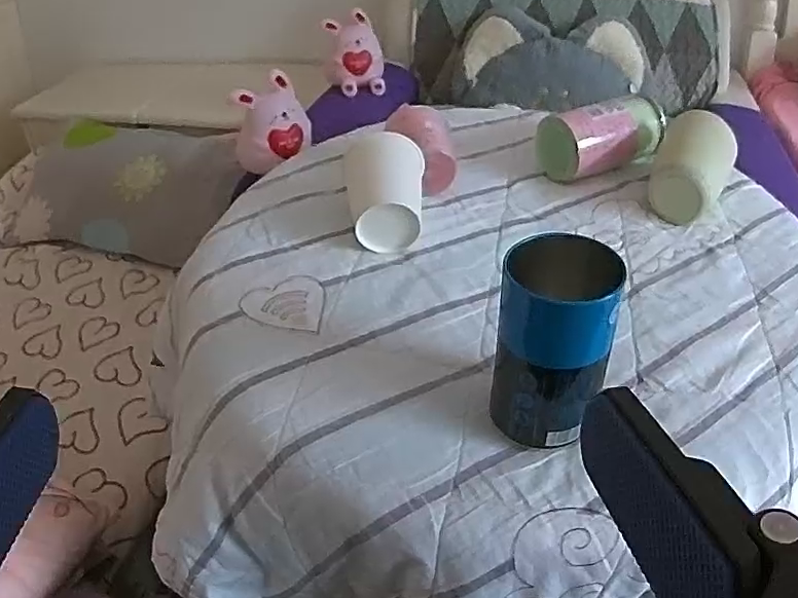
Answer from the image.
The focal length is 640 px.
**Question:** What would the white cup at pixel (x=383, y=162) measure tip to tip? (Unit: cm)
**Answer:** About 10.5 centimeters

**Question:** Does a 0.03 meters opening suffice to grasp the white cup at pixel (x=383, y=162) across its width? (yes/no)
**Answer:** No

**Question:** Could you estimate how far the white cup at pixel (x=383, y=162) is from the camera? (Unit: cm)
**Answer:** About 52.0 centimeters

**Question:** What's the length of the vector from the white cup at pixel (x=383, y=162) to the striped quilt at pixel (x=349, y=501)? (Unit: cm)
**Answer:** About 28.1 centimeters

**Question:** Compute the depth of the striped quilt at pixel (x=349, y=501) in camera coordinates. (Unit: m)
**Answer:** About 0.327 meters

